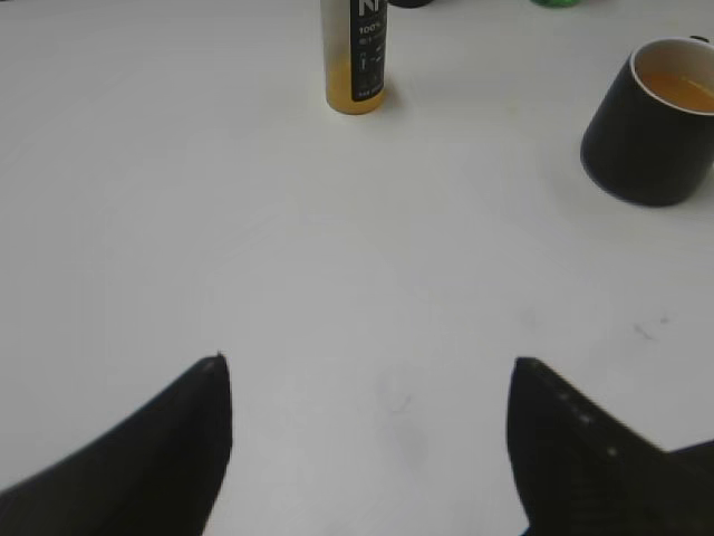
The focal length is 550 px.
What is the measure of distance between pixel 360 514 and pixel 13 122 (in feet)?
1.33

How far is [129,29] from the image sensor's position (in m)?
0.52

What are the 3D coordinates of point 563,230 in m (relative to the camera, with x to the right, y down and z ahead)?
(0.137, -0.015, 0.370)

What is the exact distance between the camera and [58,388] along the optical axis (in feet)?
1.03

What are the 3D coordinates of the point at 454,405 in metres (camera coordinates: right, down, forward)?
(0.052, 0.085, 0.303)

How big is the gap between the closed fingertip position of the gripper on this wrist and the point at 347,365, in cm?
20.2

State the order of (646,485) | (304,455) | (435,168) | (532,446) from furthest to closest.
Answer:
(435,168), (304,455), (532,446), (646,485)

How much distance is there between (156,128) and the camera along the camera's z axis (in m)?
0.44

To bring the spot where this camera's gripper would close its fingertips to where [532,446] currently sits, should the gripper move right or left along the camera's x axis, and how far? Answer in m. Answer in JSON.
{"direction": "right", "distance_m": 0.031}

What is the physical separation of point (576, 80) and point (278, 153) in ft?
0.82

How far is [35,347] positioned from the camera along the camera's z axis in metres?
0.33

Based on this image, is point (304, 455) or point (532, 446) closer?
point (532, 446)

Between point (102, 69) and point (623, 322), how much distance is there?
18.12 inches

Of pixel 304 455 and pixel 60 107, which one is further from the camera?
pixel 60 107

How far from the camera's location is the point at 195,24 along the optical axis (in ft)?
1.71

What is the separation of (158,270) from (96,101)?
19.2 cm

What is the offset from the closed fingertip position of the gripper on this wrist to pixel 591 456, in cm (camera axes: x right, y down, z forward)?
(3.2, -0.2, -3.8)

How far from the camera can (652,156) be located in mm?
351

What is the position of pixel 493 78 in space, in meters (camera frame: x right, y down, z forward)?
(0.111, -0.145, 0.458)

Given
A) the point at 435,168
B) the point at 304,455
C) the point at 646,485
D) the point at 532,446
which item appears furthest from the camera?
the point at 435,168

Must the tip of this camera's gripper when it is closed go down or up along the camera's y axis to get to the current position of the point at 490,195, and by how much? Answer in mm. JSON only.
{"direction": "up", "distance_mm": 72}

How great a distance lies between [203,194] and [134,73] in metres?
0.16

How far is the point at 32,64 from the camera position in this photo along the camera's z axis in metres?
0.49

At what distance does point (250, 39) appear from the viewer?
50.2 cm

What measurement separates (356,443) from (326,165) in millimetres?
204

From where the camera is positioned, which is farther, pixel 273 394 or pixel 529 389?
pixel 273 394

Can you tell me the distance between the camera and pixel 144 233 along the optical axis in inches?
14.83
